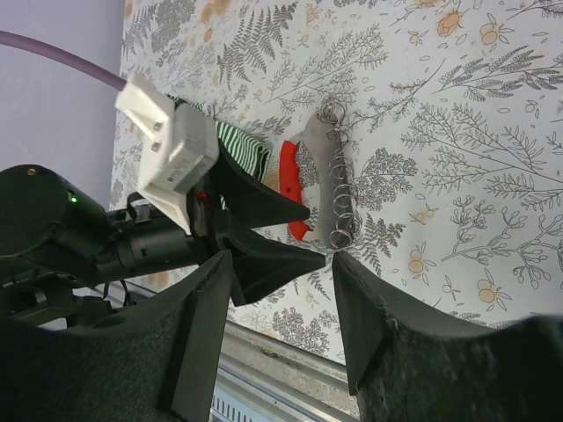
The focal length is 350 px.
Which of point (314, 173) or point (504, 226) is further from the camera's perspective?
point (314, 173)

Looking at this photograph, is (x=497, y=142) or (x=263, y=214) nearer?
(x=497, y=142)

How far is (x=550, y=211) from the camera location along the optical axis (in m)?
0.238

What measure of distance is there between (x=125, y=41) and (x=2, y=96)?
10.42 inches

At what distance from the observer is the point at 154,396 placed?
0.065 metres

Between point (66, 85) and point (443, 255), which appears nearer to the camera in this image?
point (443, 255)

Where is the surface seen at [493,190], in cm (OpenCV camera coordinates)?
(16.1, -1.9, 26.2)

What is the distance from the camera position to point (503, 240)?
25.6 cm

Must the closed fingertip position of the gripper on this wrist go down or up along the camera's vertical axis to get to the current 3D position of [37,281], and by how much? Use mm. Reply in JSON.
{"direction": "down", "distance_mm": 27}

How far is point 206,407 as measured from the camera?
10.2 cm

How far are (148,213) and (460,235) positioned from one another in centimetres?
24.6

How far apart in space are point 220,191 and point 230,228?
0.254 ft

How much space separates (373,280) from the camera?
0.351ft

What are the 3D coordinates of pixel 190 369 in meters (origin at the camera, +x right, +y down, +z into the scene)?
(-0.023, 0.038, 0.084)

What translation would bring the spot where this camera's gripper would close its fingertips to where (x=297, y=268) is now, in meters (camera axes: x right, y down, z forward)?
(0.012, 0.027, 0.144)

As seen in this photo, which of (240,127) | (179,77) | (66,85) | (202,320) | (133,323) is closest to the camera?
(133,323)

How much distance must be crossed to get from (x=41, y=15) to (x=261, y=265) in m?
0.797

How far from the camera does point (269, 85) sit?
1.426 feet

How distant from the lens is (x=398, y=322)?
2.90 inches

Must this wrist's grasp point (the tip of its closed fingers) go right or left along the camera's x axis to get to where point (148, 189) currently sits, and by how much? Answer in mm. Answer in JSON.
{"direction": "left", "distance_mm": 79}

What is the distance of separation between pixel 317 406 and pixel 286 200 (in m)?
0.223

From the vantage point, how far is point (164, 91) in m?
0.620

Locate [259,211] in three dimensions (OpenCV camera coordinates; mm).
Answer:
(-23, -3, 322)

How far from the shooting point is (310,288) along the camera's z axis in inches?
14.75

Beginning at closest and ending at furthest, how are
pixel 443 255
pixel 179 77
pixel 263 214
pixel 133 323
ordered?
1. pixel 133 323
2. pixel 443 255
3. pixel 263 214
4. pixel 179 77

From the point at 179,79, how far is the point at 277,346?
0.461 meters

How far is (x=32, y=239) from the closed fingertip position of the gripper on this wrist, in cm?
14.2
